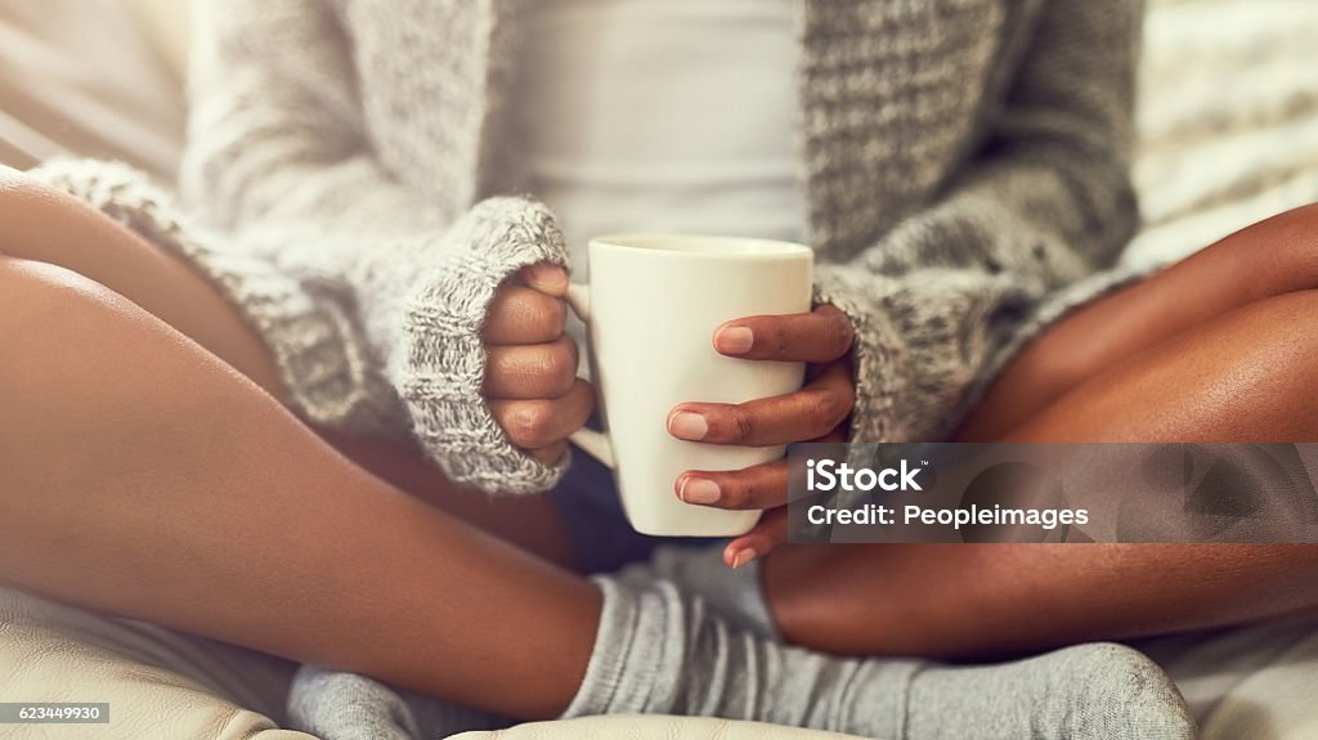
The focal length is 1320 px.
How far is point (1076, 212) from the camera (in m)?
0.73
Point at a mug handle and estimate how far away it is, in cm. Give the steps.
Pixel: (583, 434)
Edge pixels: (577, 283), (600, 463)
Span in the image = √((600 − 577)² + (463 − 283)²) = 181 px
Actual span ≈ 7.1 cm
Distance = focal length × actual span ÷ span in the image = 1320 × 7.1 ÷ 181 = 51.8 cm
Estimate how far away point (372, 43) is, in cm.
69.5
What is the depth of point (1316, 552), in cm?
47.8
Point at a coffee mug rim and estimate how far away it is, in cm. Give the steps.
Pixel: (726, 255)
Edge pixels: (592, 240), (814, 252)
Span in the image = √((814 − 592)² + (252 − 240)²) = 222 px
Actual span ≈ 8.4 cm
Distance = focal length × actual span ÷ span in the image = 1320 × 8.4 ÷ 222 = 49.9 cm
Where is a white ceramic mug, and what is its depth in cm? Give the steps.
Pixel: (678, 360)
Edge pixels: (653, 532), (700, 237)
Span in the image = √((700 − 653)² + (532 − 237)²) = 299 px
Actual span ≈ 10.9 cm
Distance = focal length × actual span ÷ span in the image = 1320 × 10.9 ÷ 299 = 48.1 cm
